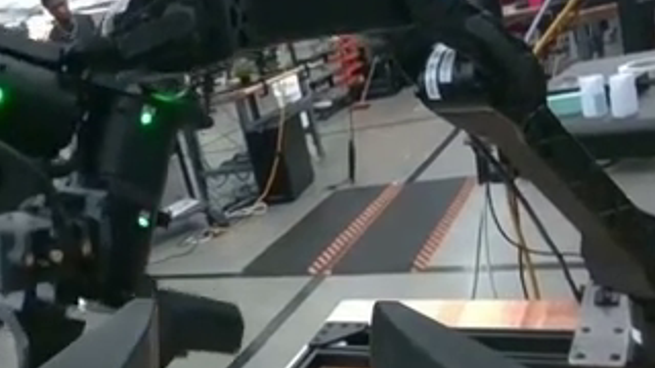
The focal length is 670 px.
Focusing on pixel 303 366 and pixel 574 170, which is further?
pixel 303 366

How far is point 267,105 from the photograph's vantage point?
494.7 centimetres

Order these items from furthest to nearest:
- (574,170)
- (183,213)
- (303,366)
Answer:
(183,213), (303,366), (574,170)

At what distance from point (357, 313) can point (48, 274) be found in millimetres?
637

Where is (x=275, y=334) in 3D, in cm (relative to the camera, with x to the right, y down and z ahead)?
(-22.5, 63.1, 276.5)

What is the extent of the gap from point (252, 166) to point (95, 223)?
171.92 inches

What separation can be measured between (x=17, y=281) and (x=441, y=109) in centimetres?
34.2

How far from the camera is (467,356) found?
0.086 meters

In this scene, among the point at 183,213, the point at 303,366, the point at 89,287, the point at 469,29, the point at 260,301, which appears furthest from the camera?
the point at 183,213

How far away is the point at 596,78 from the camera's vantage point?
1.097 meters

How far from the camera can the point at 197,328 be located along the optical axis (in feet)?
1.079

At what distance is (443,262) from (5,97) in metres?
2.855

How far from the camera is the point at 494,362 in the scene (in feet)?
0.278

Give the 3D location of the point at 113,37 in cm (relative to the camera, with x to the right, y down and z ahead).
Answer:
(-11.7, -8.0, 35.2)

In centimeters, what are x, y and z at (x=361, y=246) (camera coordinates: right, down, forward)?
(15.7, 32.2, 347.9)

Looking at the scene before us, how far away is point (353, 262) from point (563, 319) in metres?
2.502

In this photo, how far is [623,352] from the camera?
2.259 feet

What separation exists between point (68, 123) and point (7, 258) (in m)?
0.091

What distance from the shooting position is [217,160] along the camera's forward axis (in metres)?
4.952

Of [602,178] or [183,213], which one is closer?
[602,178]

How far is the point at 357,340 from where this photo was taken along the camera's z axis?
0.833 metres

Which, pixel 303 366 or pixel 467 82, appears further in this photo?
pixel 303 366

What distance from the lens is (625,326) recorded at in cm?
72.2
